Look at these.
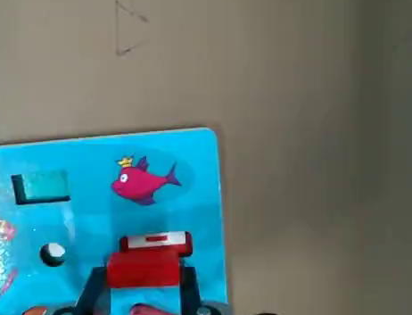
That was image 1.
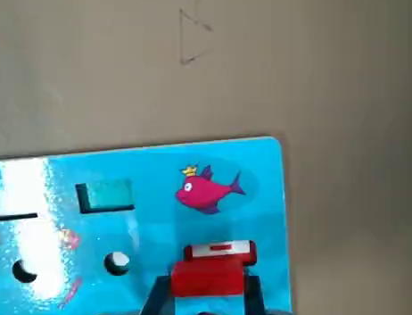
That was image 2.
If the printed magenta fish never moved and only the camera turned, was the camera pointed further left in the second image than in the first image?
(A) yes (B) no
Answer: A
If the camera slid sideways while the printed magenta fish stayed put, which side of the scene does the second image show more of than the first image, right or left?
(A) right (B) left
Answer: B
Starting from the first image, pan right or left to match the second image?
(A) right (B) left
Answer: B
